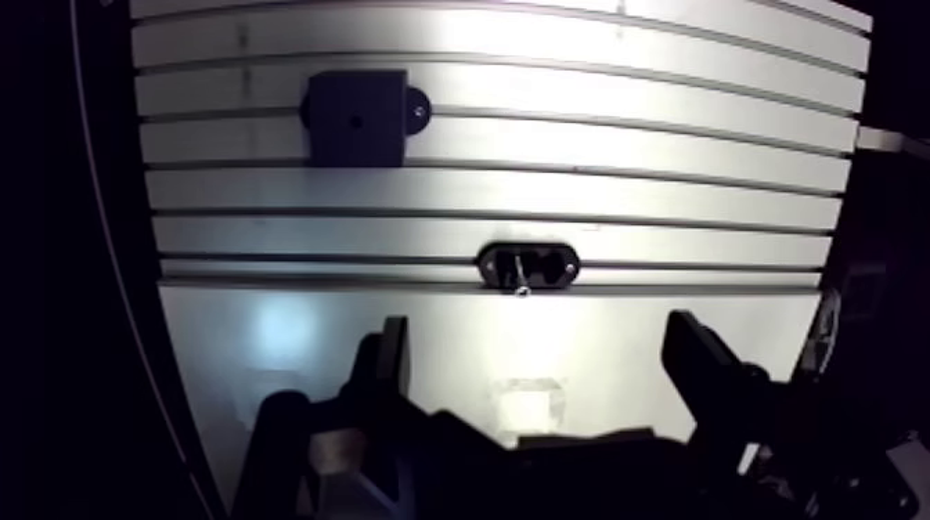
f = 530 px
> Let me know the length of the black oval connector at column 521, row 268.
Roughly 4.1 in.
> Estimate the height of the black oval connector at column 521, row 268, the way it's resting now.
Roughly 1.3 in.
